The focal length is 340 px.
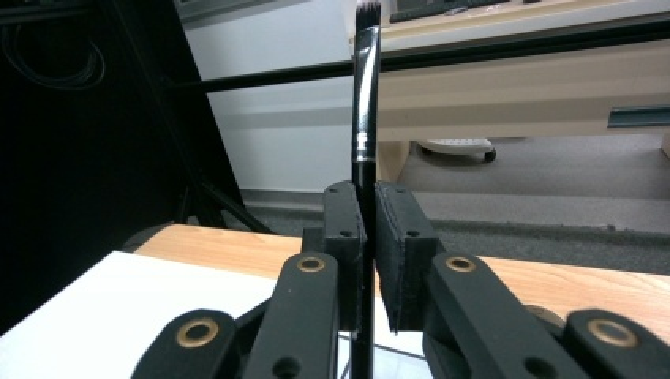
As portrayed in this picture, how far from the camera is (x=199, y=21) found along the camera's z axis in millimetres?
1343

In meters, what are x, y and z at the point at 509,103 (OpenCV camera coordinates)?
(0.602, -0.294, 1.173)

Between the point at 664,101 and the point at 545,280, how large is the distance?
1.070 meters

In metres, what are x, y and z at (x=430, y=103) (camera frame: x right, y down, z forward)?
(0.357, -0.318, 1.272)

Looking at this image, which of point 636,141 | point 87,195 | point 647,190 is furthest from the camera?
point 636,141

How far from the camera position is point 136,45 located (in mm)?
1201

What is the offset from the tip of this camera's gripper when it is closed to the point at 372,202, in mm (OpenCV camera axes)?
(2, -3, -12)

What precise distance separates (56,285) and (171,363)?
4.780ft

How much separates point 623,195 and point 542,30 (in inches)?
32.92

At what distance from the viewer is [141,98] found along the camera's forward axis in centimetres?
133.5

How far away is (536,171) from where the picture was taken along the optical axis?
1579 mm

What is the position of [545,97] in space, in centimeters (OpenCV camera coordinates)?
(69.5, -30.2, 111.9)

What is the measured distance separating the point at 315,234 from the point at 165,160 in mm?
1550

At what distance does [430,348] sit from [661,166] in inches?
75.56

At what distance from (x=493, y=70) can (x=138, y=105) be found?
4.320ft

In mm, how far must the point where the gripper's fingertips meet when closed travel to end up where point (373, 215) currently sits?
14

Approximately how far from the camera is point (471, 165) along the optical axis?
1.752 meters

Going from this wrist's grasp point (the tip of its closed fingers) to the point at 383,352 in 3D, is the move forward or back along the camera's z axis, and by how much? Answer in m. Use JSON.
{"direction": "forward", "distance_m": 0.169}

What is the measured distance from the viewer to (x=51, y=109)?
110.9 cm

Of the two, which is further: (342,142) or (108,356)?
(342,142)

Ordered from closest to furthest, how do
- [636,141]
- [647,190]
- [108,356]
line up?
[108,356] < [647,190] < [636,141]

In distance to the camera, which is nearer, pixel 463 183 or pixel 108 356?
pixel 108 356

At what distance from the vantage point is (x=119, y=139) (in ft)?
4.259

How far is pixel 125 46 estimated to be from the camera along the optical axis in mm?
1206

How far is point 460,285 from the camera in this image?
6.2 cm

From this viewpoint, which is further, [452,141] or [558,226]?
[452,141]

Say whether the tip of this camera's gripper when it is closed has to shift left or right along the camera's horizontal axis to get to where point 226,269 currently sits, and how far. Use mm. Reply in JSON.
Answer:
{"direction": "left", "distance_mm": 151}
